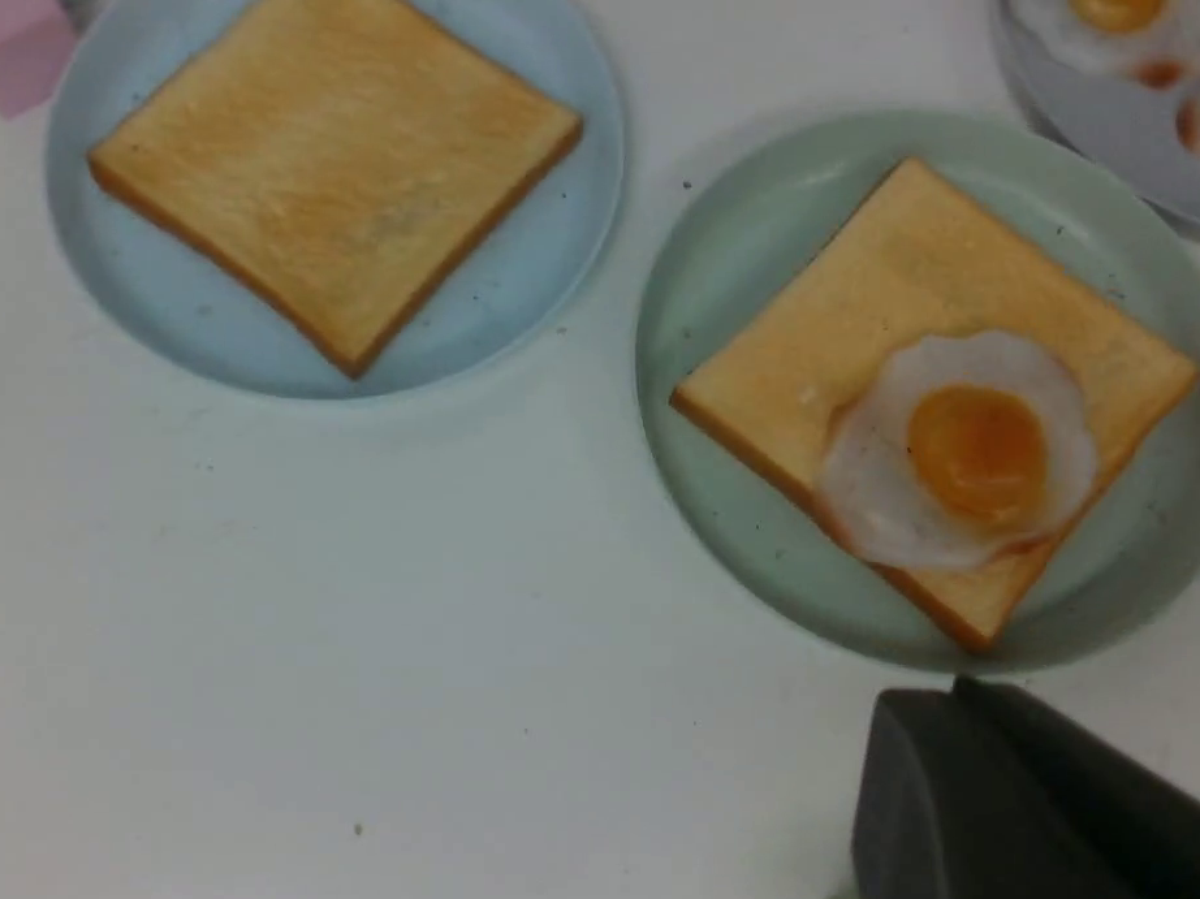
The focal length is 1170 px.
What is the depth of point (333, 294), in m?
0.36
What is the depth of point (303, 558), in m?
0.35
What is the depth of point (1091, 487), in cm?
34.1
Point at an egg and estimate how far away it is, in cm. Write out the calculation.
Location: (961, 450)
Edge pixels: (818, 506), (1083, 399)
Span in pixels = sqrt((1083 - 818)**2 + (506 - 399)**2) = 286 px
Real span ~ 8.6 cm
Depth = focal length * real span / span in pixels = 1170 * 8.6 / 286 = 35.2 cm
